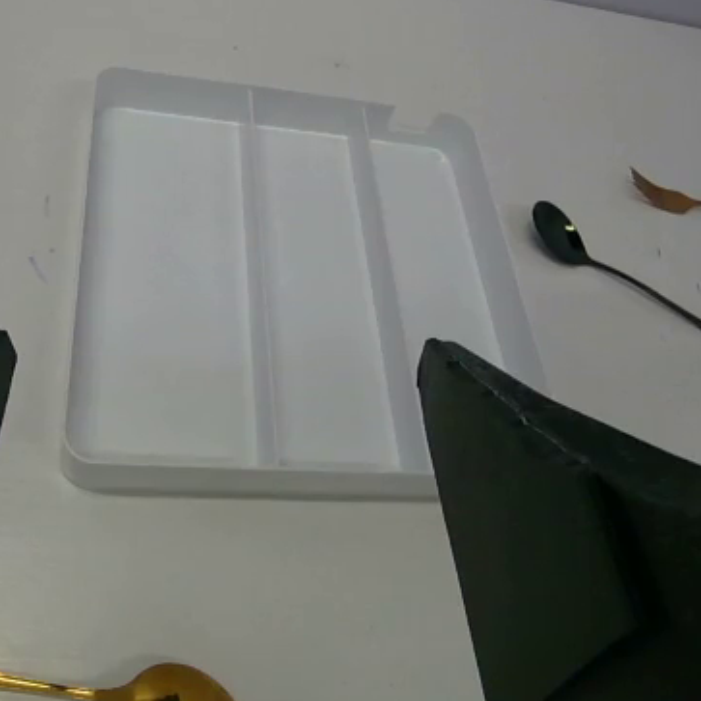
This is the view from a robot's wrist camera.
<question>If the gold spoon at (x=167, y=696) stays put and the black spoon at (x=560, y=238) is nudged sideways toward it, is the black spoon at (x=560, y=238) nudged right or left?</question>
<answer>left</answer>
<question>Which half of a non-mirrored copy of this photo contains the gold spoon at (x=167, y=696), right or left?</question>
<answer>left</answer>
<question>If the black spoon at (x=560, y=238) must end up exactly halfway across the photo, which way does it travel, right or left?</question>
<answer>left</answer>
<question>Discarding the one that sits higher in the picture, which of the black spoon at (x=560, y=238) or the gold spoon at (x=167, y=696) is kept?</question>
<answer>the gold spoon</answer>
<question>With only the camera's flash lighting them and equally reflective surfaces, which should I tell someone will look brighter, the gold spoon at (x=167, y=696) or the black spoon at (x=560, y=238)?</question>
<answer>the gold spoon</answer>
